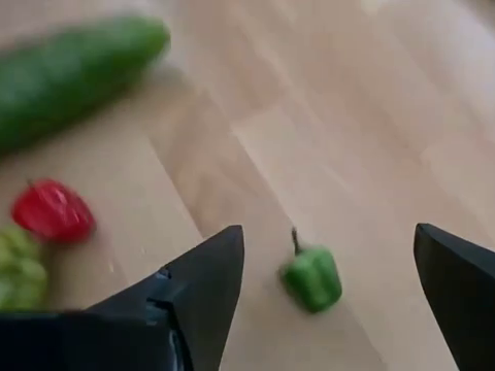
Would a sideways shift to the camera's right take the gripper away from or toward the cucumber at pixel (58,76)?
away from
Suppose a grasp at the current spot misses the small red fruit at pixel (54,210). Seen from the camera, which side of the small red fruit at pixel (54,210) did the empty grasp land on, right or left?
right
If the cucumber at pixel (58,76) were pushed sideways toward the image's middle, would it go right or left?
right
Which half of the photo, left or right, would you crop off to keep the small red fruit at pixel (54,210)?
right
